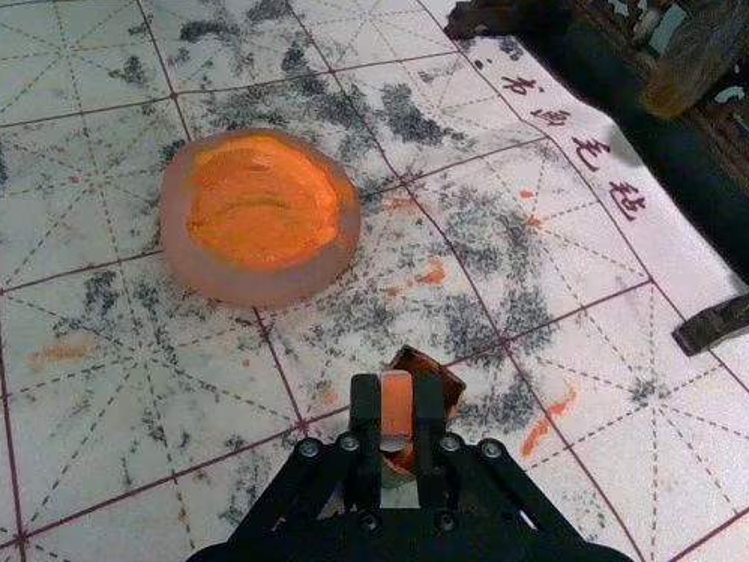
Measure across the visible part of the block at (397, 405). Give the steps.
Actual size ~ 2.1 cm
Edge pixels: (397, 370), (397, 451)
Apparent size = 451 - 370 = 81 px
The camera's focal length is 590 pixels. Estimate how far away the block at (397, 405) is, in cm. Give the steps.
Distance = focal length * actual size / apparent size = 590 * 2.1 / 81 = 15.3 cm
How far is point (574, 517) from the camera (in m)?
0.225
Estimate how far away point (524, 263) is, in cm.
29.6
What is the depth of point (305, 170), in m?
0.295
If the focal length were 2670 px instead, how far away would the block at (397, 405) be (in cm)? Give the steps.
Distance = focal length * actual size / apparent size = 2670 * 2.1 / 81 = 69.2 cm
